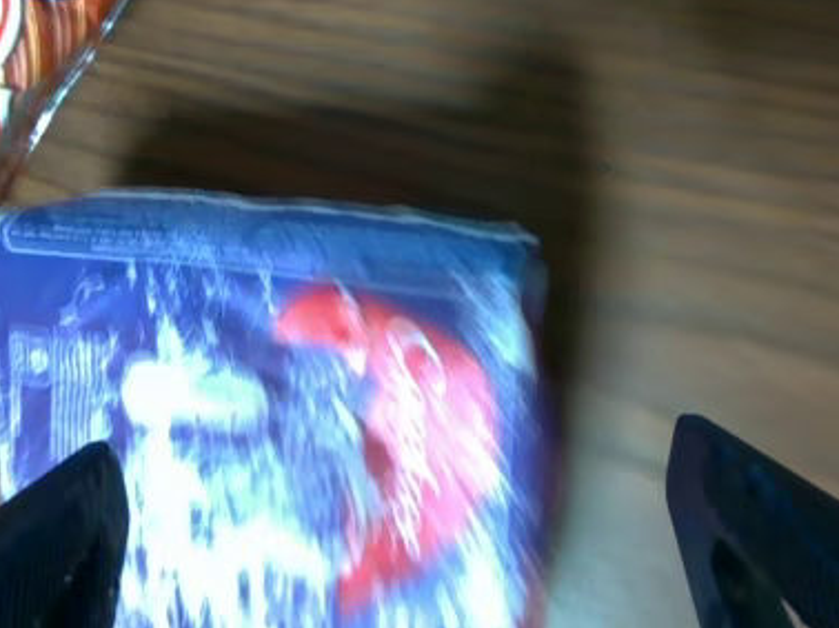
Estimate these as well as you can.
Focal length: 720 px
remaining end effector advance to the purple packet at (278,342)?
0.038 meters
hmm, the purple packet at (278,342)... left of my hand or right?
Left
